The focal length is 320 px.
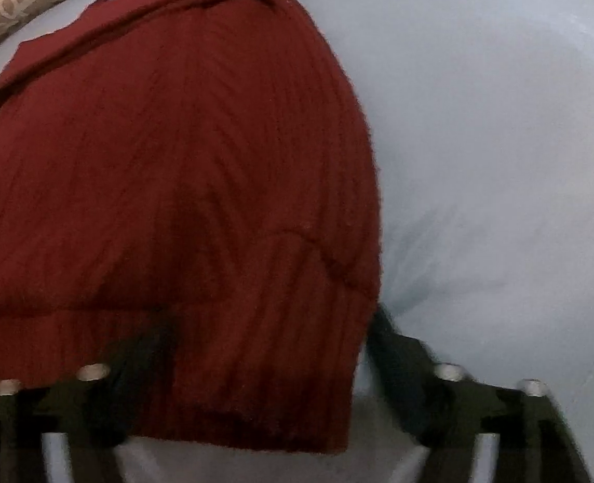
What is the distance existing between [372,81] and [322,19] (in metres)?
0.090

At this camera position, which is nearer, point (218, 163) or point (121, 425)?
point (121, 425)

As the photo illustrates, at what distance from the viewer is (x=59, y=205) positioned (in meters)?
0.141

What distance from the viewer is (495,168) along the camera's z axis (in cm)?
13.8

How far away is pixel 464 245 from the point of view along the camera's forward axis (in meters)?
0.125

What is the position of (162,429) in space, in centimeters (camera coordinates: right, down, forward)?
(-4.8, 7.0, 9.6)

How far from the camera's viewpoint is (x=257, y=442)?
9.4 centimetres

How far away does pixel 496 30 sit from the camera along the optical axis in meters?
0.191

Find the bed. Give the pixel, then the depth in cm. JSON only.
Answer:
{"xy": [500, 130], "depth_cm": 14.8}

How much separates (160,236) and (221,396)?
0.076 meters

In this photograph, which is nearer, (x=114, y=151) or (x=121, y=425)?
(x=121, y=425)

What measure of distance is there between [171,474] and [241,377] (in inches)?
3.14

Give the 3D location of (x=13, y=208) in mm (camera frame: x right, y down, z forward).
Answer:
(-184, -20, 148)

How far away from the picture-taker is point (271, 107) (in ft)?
0.498

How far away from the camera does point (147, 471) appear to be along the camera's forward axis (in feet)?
0.325

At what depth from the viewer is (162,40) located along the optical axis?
0.208 metres

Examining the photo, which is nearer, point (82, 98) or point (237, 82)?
point (237, 82)

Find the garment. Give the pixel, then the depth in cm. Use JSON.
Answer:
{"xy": [174, 155], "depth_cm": 14.3}

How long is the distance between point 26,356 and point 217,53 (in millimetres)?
212
